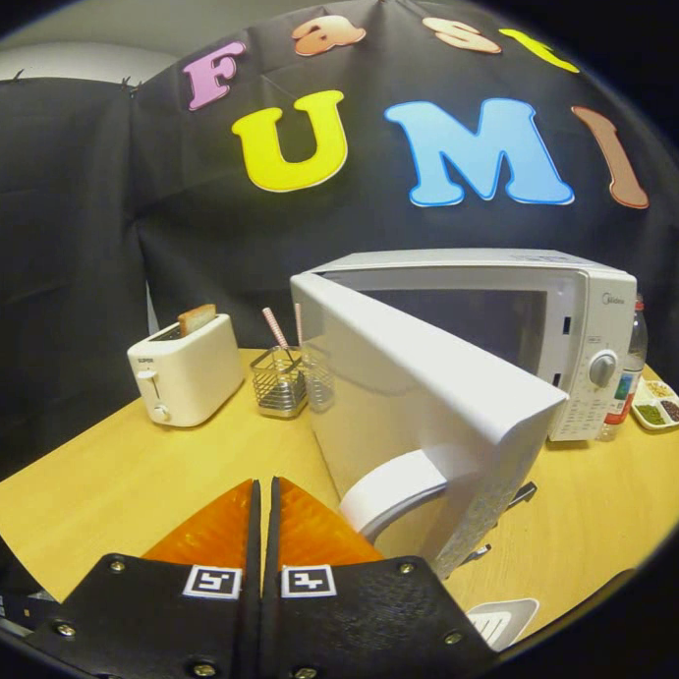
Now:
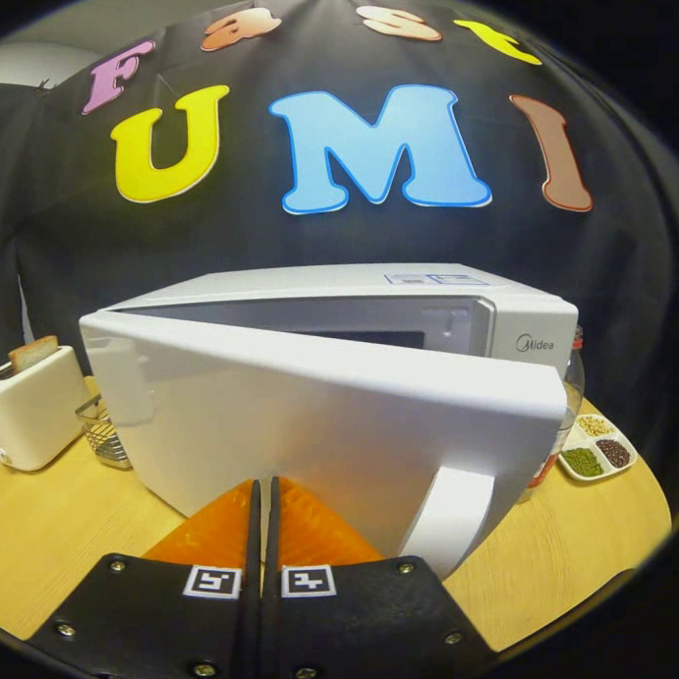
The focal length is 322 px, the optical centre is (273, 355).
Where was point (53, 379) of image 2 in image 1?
[217, 342]
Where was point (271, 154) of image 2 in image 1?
[393, 154]
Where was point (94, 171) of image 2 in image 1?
[219, 162]
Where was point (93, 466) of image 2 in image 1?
[254, 418]
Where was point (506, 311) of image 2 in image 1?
[595, 278]
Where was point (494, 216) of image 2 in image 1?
[577, 212]
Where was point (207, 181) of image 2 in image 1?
[340, 175]
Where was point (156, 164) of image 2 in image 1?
[287, 158]
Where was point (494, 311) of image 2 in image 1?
[588, 278]
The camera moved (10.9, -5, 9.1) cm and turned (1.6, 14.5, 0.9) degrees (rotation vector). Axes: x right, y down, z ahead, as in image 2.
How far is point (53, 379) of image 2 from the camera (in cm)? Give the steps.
Same point in image 1: (217, 342)
Lens distortion: too large to triangulate
Estimated depth ≈ 41.9 cm
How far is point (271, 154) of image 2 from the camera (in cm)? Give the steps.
Same point in image 1: (393, 154)
Lens distortion: too large to triangulate
Estimated depth ≈ 46.0 cm
